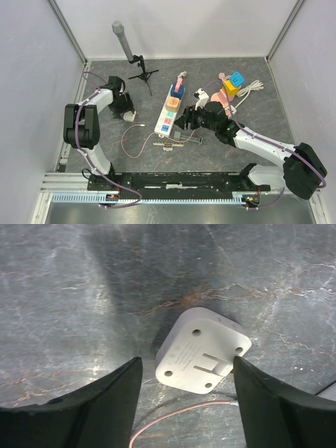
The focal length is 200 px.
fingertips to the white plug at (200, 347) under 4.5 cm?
yes
